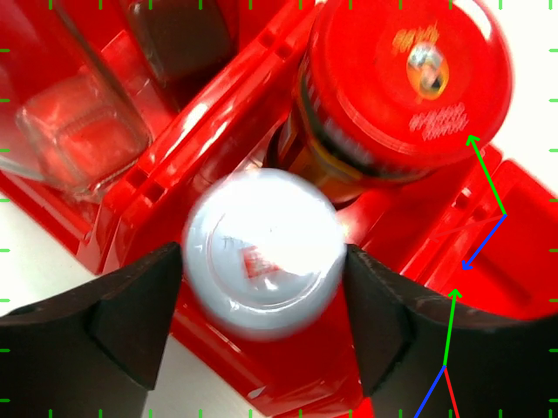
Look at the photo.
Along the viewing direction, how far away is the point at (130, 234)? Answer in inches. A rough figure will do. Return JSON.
{"answer_in": 6}
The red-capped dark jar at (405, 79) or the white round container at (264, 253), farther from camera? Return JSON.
{"answer": "white round container"}
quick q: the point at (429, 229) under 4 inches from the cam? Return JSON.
{"answer": false}
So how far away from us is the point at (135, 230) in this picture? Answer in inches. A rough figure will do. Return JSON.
{"answer_in": 6}
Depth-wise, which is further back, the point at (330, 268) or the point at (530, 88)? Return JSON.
{"answer": "point at (530, 88)"}
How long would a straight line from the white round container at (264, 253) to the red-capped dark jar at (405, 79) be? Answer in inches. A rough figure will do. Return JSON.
{"answer_in": 3}
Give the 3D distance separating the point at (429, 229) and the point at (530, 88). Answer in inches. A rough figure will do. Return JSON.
{"answer_in": 8}
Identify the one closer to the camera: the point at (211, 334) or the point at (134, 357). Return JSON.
{"answer": "point at (134, 357)"}
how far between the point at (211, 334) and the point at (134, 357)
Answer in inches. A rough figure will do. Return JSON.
{"answer_in": 3}
